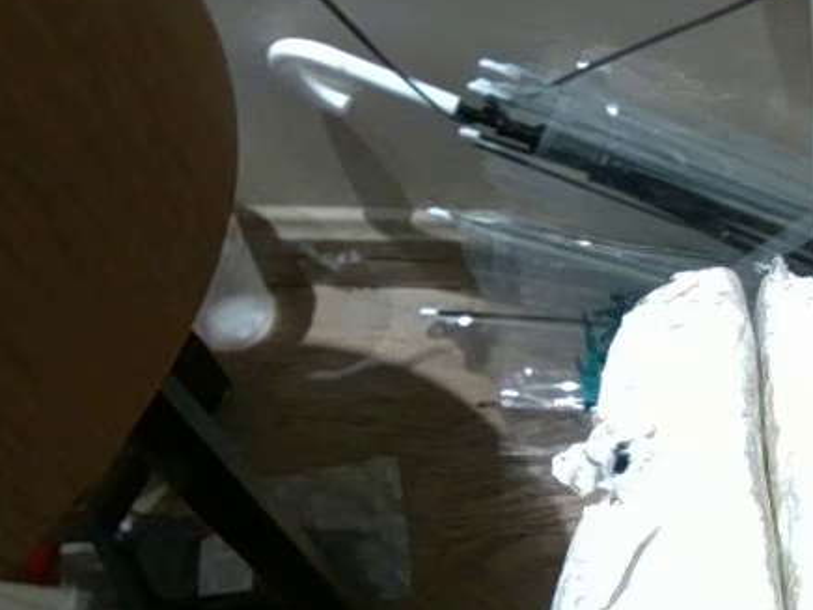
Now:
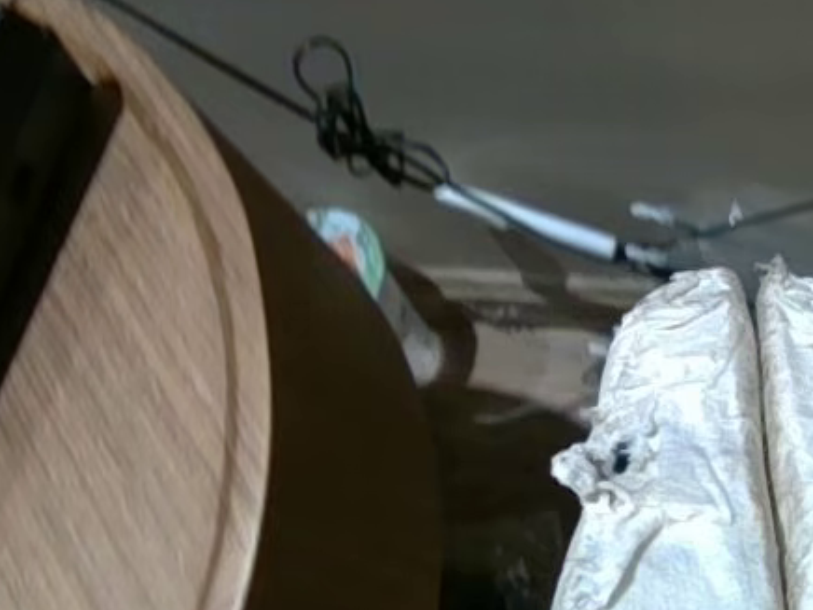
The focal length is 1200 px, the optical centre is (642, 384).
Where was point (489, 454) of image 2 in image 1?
[323, 409]
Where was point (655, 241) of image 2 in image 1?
[501, 98]
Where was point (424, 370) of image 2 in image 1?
[253, 331]
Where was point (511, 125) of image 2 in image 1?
out of view
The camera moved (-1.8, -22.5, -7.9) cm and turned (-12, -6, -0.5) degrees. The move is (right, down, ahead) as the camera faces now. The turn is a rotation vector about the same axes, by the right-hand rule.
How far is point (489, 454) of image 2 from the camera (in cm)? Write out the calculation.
Same point in image 1: (323, 409)
Lens distortion: small
Without the rotation = (323, 409) rotated by (12, 6, 0.5) degrees = (451, 155)
Parallax in y = 155 - 454 = -299 px
Pixels from centre = 155 - 384 = -229 px
Depth = (focal length · move down - pixels from centre · move ahead) / parallax = (1200 · (-22.5) - (-229) · (-7.9)) / (-299) = (-27000 - 1809.1) / (-299) = -28809.1 / (-299) = 96.4 cm
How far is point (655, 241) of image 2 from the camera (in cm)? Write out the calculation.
Same point in image 1: (501, 98)
Lens distortion: small
Without the rotation = (501, 98) rotated by (12, 6, 0.5) degrees = (626, -184)
Parallax in y = -184 - 241 = -425 px
Pixels from centre = -184 - 384 = -568 px
Depth = (focal length · move down - pixels from centre · move ahead) / parallax = (1200 · (-22.5) - (-568) · (-7.9)) / (-425) = (-27000 - 4487.2) / (-425) = -31487.2 / (-425) = 74.1 cm
